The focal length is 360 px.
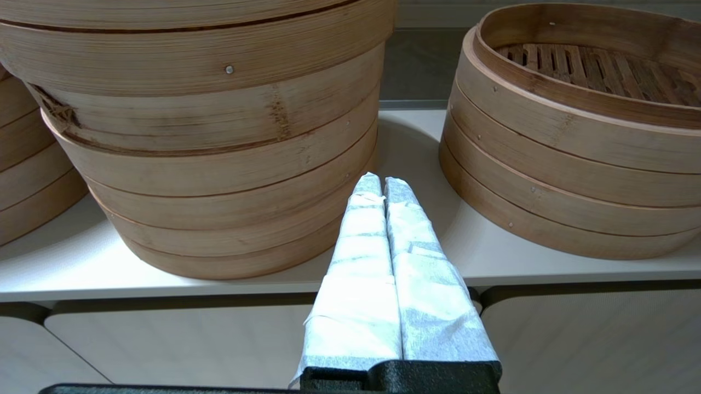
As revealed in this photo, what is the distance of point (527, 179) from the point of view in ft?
0.977

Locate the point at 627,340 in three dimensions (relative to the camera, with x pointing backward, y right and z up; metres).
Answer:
(-0.377, 0.296, -0.149)

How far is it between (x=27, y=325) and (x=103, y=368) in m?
0.103

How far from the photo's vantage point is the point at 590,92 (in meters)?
0.246

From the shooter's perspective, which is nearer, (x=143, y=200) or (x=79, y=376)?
(x=143, y=200)

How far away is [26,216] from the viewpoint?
1.079ft

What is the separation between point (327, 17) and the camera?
0.621 ft

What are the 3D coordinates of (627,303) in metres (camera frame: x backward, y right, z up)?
(-0.321, 0.252, -0.093)

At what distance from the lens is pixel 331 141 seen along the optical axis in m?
0.248

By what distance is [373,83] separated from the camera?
26.0 cm

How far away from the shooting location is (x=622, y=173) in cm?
26.8

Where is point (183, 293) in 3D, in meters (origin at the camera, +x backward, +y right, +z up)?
(-0.300, -0.142, -0.078)

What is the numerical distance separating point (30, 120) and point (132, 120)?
18.4 centimetres

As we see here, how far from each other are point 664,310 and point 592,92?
235 millimetres

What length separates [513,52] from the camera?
395 millimetres

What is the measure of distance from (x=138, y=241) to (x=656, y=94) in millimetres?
483

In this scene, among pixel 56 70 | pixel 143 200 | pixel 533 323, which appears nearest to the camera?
pixel 56 70

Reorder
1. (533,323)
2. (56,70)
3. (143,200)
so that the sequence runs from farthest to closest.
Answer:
(533,323) → (143,200) → (56,70)

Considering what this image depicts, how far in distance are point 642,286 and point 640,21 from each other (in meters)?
0.280

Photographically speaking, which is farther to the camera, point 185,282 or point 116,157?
point 185,282

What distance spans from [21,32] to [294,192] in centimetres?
16.3

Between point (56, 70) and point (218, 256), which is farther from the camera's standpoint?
point (218, 256)

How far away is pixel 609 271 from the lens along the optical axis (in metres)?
0.314
